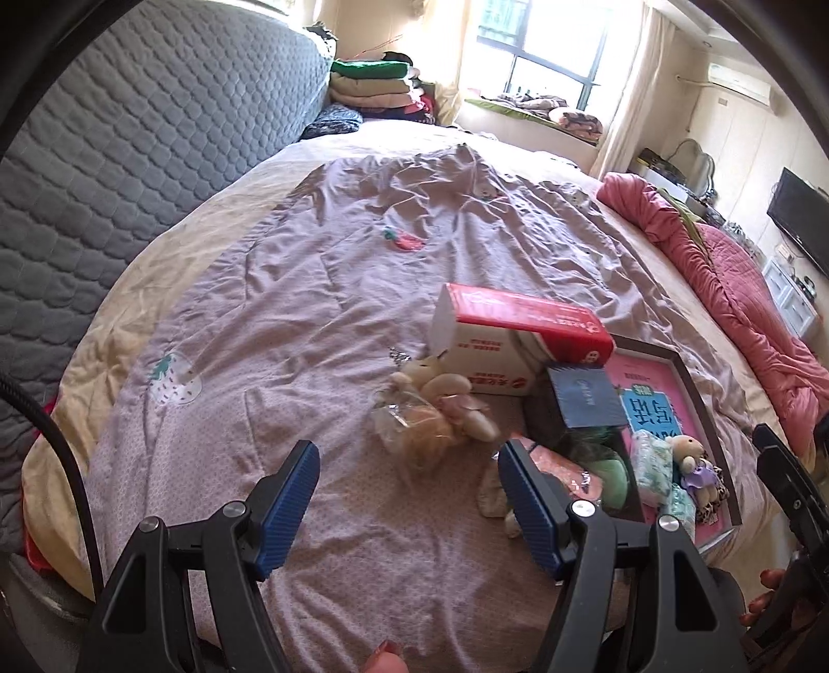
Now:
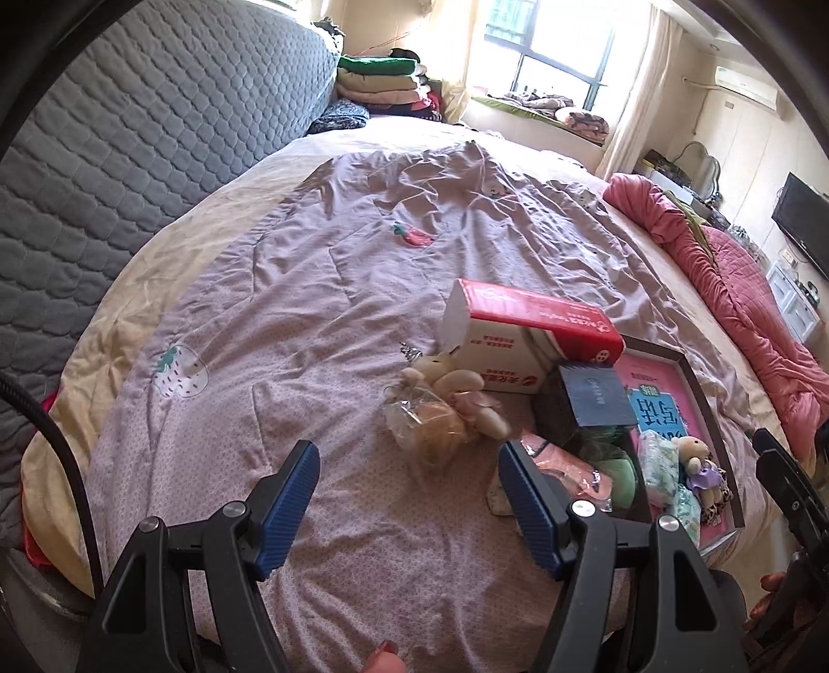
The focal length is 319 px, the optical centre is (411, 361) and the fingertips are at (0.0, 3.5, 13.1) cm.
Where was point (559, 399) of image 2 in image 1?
[548, 401]
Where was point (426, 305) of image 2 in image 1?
[416, 309]
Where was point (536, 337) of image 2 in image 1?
[524, 340]
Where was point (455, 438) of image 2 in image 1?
[443, 441]
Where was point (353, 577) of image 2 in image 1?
[343, 578]
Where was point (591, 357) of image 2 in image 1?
[581, 358]
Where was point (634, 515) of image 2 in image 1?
[631, 515]
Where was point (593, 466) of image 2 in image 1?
[583, 467]
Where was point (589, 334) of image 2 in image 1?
[578, 335]
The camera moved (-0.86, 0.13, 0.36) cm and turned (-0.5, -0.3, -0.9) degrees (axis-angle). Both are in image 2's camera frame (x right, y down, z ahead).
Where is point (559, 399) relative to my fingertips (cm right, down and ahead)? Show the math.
In image 1: (548, 401)
Lens distortion: too large to triangulate
Depth by eye ≈ 26.3 cm
Right of the camera ≈ 13.3 cm
Down from the camera ≈ 3.4 cm
From the fingertips = (right, down, depth) - fingertips = (13.3, 3.4, 26.3) - (0.0, 3.5, 13.1) = (13.3, -0.1, 13.2) cm
Between the fingers? no
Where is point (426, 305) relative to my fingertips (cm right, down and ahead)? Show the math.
In image 1: (416, 309)
Lens distortion: small
Without the rotation = (416, 309) rotated by (0.5, 0.3, 0.9) degrees = (419, 306)
Disparity in x = 419 - 426 = -7 px, too small to triangulate
Depth by eye ≈ 36.7 cm
Right of the camera ≈ 1.8 cm
Down from the camera ≈ -6.6 cm
From the fingertips = (right, down, depth) - fingertips = (1.8, -6.6, 36.7) - (0.0, 3.5, 13.1) = (1.8, -10.1, 23.6) cm
Between the fingers? no
